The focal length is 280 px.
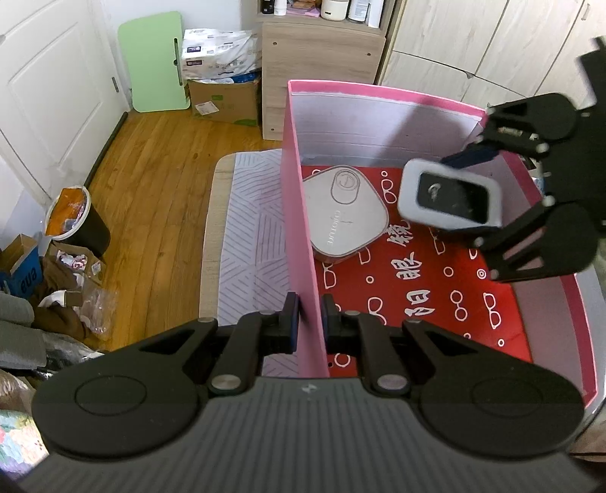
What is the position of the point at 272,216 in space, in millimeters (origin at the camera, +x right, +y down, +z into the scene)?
(-32, -16, 262)

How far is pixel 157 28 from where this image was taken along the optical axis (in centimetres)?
97.5

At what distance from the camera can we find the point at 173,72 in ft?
3.911

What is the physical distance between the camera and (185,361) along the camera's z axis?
63 millimetres

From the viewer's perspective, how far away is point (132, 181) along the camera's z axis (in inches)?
44.62

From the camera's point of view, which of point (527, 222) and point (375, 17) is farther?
point (375, 17)

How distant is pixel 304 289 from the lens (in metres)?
0.139

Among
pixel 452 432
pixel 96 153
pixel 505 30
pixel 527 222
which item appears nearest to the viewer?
pixel 452 432

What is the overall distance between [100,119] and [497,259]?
65.48 inches

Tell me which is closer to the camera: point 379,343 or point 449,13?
point 379,343

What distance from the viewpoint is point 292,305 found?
12.8 centimetres

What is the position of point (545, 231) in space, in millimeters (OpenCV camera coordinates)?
(157, -1, 137)

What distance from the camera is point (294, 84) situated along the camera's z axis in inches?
8.12

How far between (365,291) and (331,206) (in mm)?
74

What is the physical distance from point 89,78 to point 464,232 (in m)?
1.590

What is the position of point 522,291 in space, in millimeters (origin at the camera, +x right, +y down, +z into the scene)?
(197, 53, 201)

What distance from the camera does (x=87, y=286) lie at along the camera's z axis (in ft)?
2.624

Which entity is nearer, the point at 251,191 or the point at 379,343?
the point at 379,343

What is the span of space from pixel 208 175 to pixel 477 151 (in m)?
1.142

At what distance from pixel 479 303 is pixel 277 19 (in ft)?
3.496

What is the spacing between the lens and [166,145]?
49.34 inches

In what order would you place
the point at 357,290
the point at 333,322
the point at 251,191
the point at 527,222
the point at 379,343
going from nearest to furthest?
the point at 379,343 → the point at 333,322 → the point at 527,222 → the point at 357,290 → the point at 251,191

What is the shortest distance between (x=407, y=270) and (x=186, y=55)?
1.210m
